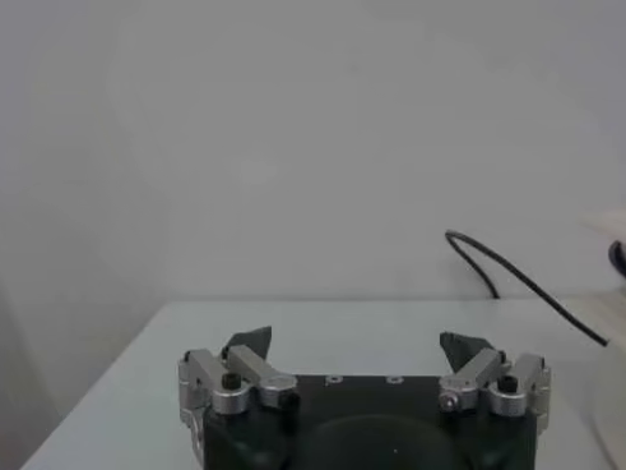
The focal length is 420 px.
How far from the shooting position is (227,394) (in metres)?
0.146

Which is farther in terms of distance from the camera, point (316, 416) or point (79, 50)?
point (79, 50)

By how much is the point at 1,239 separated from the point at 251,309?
32.5 cm

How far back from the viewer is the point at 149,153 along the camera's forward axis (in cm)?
51.1

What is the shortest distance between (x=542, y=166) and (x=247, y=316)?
41.1 centimetres

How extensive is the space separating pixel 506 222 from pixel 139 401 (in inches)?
18.18

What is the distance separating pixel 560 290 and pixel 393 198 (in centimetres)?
27.2

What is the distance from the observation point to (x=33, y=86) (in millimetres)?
491

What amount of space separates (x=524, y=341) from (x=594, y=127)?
0.910ft

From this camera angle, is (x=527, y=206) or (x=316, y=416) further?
(x=527, y=206)

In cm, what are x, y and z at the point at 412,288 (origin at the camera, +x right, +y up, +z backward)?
(13.3, -7.1, -55.6)

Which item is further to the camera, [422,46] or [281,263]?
[281,263]

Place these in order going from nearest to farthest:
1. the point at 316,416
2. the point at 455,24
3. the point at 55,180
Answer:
the point at 316,416, the point at 455,24, the point at 55,180

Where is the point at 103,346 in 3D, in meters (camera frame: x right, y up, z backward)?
(-0.283, -0.152, -0.580)

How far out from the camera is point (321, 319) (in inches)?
20.19

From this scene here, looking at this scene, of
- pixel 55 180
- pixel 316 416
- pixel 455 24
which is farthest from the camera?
pixel 55 180

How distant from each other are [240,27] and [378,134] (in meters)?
0.195

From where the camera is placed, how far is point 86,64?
0.485 meters

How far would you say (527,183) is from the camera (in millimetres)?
517

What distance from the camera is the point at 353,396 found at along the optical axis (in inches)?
6.07

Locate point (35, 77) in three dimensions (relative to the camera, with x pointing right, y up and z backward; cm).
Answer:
(-31.2, 17.7, -48.8)

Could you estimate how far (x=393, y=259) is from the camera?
54.5 centimetres

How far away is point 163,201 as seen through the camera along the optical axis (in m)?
0.527
